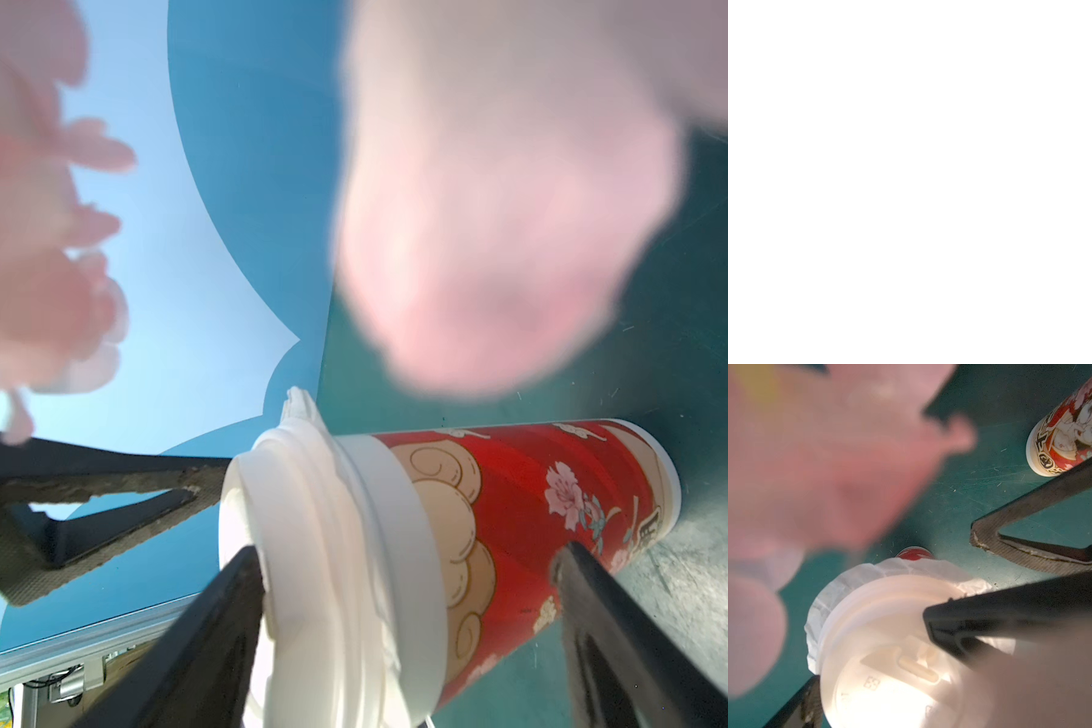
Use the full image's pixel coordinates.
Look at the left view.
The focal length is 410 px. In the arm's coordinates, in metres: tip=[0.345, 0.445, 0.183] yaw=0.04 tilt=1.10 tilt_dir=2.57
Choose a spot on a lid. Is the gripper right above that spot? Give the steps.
Lid: at (315, 568)
Spot straight below the gripper: (400, 584)
Error right in the image ≈ -0.005 m
Error up in the image ≈ 0.006 m
Image right, in the arm's axes = (cos(yaw), sin(yaw)) = (cos(0.04), sin(0.04)) = (0.999, 0.040)
Image up, in the arm's axes = (-sin(yaw), cos(yaw)) = (-0.040, 0.999)
Move = error right × image right + error up × image up = -0.005 × (0.999, 0.040) + 0.006 × (-0.040, 0.999) = (-0.005, 0.006) m
Goal = tip + move = (0.345, 0.445) + (-0.005, 0.006) = (0.340, 0.451) m
Distance to move = √((-0.005)² + 0.006²) = 0.008 m
Lined up (within 0.02 m)? 0.008 < 0.02, so yes
